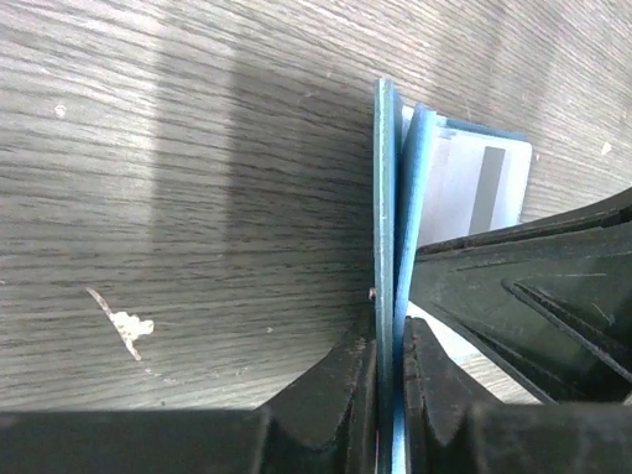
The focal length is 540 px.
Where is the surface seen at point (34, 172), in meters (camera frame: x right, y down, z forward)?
(-0.057, -0.013, 0.119)

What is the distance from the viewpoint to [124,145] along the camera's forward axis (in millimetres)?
129

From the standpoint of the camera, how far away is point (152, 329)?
5.64 inches

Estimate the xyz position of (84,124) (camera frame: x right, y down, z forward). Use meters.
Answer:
(-0.048, -0.024, 0.123)

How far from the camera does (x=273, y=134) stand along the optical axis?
0.153m

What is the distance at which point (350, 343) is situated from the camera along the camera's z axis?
114mm

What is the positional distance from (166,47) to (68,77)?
0.073 feet

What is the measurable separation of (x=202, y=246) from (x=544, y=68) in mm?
178

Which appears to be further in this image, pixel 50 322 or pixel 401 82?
pixel 401 82

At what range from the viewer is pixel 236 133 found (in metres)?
0.145

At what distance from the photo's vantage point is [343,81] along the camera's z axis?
163 mm

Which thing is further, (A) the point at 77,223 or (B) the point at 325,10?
(B) the point at 325,10

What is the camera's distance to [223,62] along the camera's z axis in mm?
139

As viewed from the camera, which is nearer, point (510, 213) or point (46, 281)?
point (46, 281)

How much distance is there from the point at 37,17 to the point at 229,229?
0.205ft

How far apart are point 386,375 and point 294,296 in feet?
0.209

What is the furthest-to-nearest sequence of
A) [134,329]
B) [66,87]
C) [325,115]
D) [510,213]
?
[510,213] → [325,115] → [134,329] → [66,87]

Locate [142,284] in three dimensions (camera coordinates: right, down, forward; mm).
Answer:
(-42, 12, 139)

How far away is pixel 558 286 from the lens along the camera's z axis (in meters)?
0.153

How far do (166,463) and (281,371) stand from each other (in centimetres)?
14.5

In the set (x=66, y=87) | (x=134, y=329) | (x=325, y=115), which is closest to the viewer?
(x=66, y=87)

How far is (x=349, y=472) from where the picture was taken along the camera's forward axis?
69mm

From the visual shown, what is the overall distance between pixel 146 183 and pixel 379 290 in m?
0.061
